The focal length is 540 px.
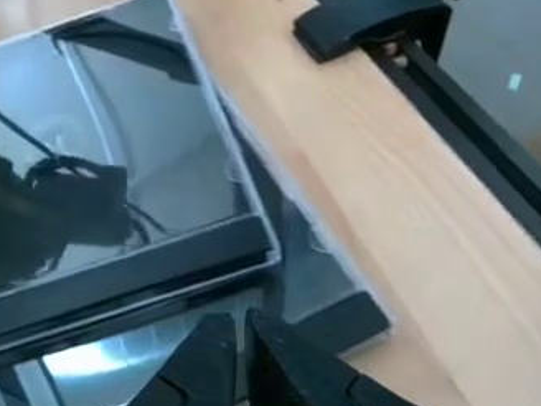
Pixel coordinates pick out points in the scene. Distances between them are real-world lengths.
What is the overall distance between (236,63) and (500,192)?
0.373ft

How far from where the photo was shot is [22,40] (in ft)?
0.76

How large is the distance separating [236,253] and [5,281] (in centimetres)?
7.4

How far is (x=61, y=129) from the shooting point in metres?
0.20

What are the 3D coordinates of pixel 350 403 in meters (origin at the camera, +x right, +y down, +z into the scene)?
(0.010, 0.025, 0.068)

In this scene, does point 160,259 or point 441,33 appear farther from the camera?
point 441,33

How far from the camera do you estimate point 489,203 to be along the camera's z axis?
0.18m

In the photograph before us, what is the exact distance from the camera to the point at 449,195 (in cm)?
18.5

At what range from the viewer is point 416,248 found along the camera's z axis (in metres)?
0.17

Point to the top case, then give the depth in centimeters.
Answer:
(65, 175), 18.2 centimeters

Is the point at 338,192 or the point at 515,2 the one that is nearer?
the point at 338,192

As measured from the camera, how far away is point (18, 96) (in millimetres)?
209

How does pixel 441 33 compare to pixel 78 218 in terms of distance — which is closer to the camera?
pixel 78 218

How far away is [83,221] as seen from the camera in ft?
0.56

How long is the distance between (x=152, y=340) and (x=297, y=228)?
57 millimetres

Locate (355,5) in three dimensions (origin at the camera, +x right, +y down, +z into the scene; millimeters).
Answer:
(34, -81, 233)

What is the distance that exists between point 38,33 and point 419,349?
0.20 meters

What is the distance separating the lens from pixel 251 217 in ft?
0.55
